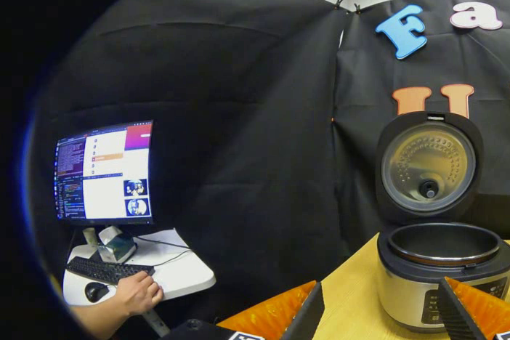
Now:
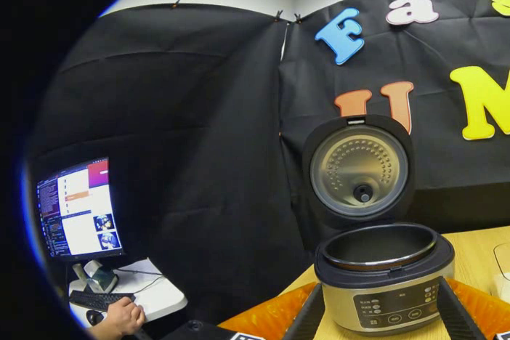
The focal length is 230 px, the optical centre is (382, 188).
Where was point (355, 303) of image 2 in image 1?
[425, 297]
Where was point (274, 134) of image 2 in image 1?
[326, 119]
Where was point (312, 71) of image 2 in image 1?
[371, 62]
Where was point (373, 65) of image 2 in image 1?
[435, 64]
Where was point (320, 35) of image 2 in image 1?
[380, 27]
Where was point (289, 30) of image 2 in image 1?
[348, 19]
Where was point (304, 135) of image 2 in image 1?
[358, 125]
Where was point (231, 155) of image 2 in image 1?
[280, 136]
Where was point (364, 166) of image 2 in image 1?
[434, 162]
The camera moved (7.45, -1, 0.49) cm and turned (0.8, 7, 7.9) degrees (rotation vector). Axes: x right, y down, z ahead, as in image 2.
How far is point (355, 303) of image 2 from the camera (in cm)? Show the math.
Match in image 1: (425, 297)
Lens distortion: too large to triangulate
Depth: about 25.8 cm
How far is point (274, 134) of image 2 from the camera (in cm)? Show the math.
Match in image 1: (326, 119)
Lens distortion: too large to triangulate
Depth: about 88.4 cm
